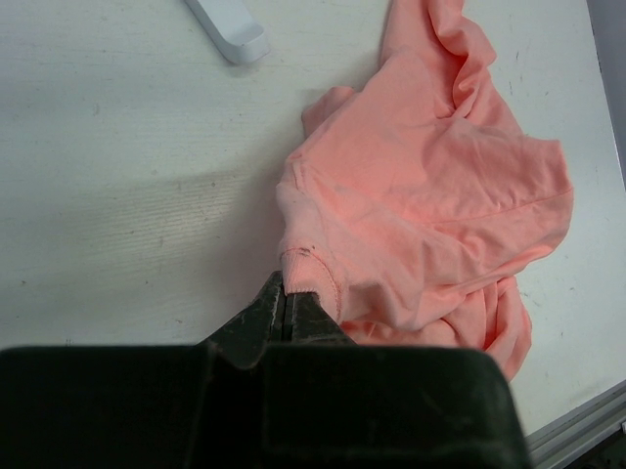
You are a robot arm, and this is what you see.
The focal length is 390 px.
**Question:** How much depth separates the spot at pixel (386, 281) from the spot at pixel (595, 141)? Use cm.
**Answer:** 26.8

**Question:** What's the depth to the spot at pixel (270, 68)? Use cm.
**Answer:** 31.0

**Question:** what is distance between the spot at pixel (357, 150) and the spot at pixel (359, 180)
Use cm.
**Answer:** 2.2

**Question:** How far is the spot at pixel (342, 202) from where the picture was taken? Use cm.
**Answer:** 25.4

